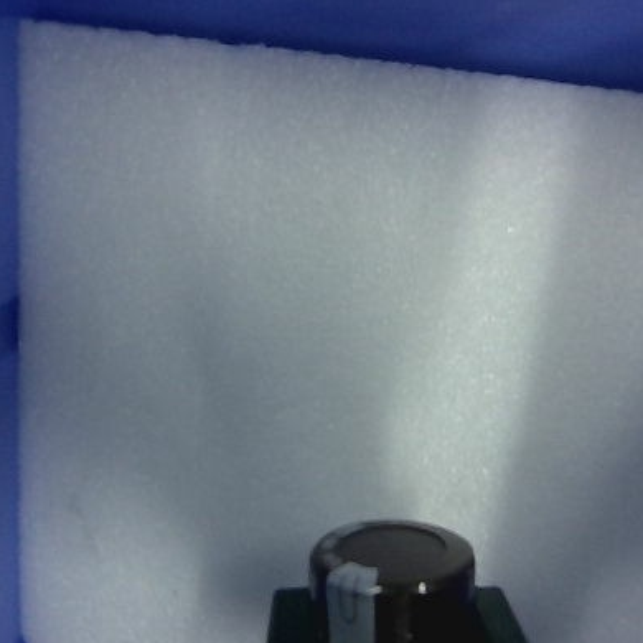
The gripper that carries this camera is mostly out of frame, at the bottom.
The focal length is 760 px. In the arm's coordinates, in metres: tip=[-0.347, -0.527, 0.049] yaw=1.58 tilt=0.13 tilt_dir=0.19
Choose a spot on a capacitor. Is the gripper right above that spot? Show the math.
Capacitor: pixel (393, 563)
Spot straight below the gripper: (374, 554)
Offset right in the picture ≈ -0.001 m
Offset up in the picture ≈ 0.027 m
Picture right, in the arm's axes = (cos(yaw), sin(yaw)) = (cos(1.58), sin(1.58)) = (-0.009, 1.000)
Picture up, in the arm's axes = (-sin(yaw), cos(yaw)) = (-1.000, -0.009)
Move = offset right × picture right + offset up × picture up = -0.001 × (-0.009, 1.000) + 0.027 × (-1.000, -0.009) = (-0.027, -0.001) m
Goal = tip + move = (-0.347, -0.527) + (-0.027, -0.001) = (-0.374, -0.528) m
Length of the move = √((-0.027)² + (-0.001)²) = 0.027 m
Lined up (within 0.02 m)? 0.027 ≥ 0.02, so no
